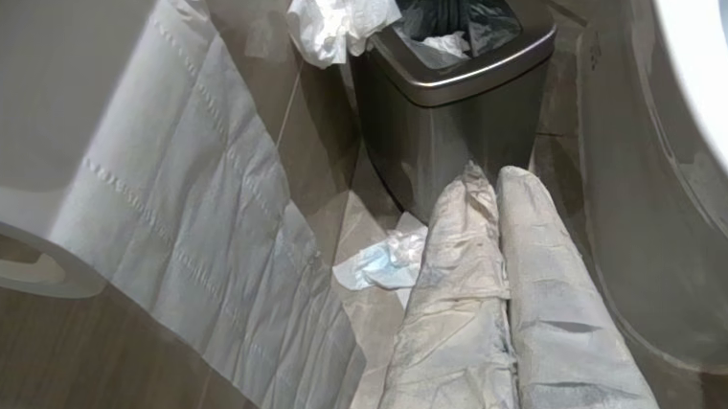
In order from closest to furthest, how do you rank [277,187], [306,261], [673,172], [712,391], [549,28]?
1. [277,187]
2. [306,261]
3. [673,172]
4. [549,28]
5. [712,391]

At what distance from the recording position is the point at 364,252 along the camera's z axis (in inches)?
33.14

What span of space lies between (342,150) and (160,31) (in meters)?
0.64

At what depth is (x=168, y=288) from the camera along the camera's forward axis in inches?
8.71

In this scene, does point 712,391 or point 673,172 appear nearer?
point 673,172

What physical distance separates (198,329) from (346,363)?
0.27m

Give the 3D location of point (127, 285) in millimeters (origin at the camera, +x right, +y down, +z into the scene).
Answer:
(-71, 25, 198)

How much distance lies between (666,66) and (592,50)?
1.632 feet

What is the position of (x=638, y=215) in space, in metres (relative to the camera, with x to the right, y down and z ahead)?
(0.309, 0.012, 0.672)

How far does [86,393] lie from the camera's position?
0.35m

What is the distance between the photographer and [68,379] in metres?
0.34

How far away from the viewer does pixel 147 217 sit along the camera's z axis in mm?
206

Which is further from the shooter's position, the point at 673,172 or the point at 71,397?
the point at 673,172

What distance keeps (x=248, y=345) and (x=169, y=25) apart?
0.511ft

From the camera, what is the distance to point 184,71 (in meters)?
0.22

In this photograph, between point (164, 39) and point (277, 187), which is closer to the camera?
point (164, 39)

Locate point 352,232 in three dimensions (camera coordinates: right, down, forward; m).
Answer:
(-0.013, 0.038, 0.870)

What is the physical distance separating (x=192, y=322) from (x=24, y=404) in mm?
127

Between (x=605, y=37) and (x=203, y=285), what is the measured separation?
73.2 centimetres

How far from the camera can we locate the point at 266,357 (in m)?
0.33

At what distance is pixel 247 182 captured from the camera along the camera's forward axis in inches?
11.10

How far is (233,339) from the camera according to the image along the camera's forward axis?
28.5 centimetres

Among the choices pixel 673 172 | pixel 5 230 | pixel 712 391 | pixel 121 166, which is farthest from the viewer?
pixel 712 391
